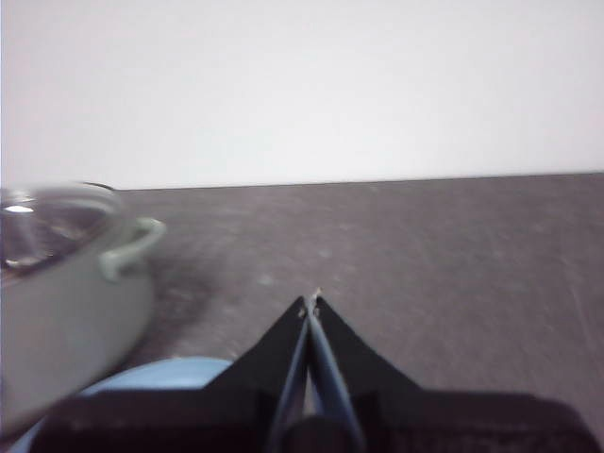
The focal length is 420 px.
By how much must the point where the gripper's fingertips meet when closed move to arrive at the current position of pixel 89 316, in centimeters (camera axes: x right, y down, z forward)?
(-17.3, 4.6, 20.2)

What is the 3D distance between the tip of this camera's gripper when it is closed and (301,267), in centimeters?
39.8

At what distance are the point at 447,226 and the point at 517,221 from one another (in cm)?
9.1

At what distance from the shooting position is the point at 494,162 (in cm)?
73.4

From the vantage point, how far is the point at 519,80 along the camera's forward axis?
669 millimetres

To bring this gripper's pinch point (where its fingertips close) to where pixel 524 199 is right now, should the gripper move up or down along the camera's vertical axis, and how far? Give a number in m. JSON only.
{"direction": "up", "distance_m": 0.064}

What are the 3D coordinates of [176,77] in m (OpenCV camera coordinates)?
(-0.235, -0.259, 0.751)

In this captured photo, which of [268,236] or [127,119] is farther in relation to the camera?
[127,119]

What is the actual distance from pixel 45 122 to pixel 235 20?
1.418 feet

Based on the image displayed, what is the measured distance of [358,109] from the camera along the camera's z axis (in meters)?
0.73

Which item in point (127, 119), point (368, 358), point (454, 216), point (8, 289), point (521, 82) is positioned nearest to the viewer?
point (368, 358)

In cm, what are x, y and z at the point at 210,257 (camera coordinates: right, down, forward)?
(-13.4, 4.3, 57.9)

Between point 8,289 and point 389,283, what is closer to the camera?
point 8,289

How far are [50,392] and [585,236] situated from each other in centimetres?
57.8

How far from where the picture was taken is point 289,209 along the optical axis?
0.70m

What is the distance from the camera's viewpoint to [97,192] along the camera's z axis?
43.2 centimetres

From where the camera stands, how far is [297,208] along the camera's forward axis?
0.70 metres

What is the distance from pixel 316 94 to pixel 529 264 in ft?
1.43

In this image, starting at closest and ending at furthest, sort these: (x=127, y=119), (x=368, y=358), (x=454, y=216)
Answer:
(x=368, y=358) → (x=454, y=216) → (x=127, y=119)

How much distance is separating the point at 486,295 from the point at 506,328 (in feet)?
0.17

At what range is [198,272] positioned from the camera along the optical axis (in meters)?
0.55

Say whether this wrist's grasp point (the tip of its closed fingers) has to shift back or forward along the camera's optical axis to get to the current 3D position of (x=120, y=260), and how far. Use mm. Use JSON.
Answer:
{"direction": "forward", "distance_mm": 211}

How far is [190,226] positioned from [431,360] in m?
0.45

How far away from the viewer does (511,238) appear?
53.8 centimetres

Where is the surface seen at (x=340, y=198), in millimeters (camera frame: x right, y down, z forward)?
(52, -45, 723)

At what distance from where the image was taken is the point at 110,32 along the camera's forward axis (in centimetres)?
73.1
